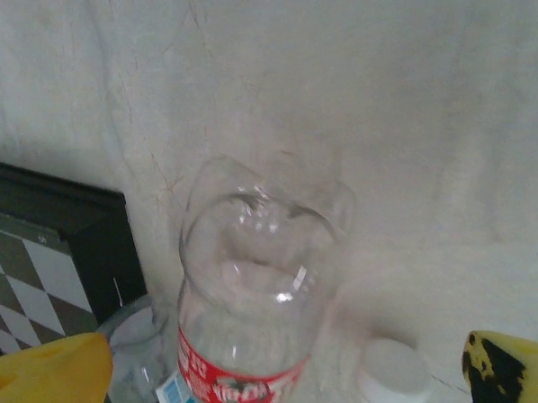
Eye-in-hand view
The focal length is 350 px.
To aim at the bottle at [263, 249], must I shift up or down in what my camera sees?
Up
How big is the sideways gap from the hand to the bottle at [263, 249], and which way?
0.7 centimeters to the left
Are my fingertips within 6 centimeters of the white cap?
No
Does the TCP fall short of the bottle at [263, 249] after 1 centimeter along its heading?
Yes
